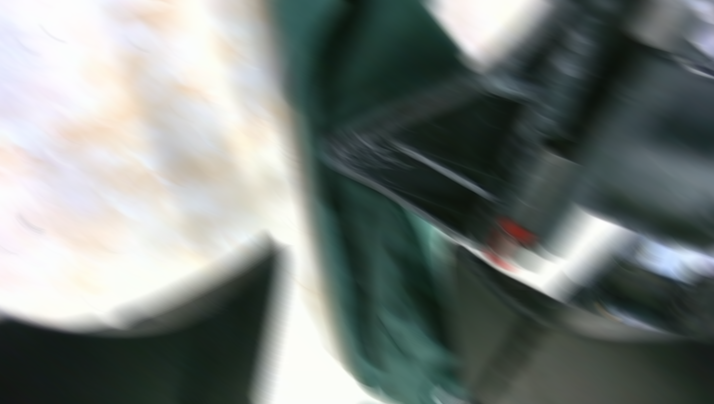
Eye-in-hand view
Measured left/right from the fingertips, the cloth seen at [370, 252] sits 4 mm right.
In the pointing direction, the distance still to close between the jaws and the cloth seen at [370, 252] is 22 mm.
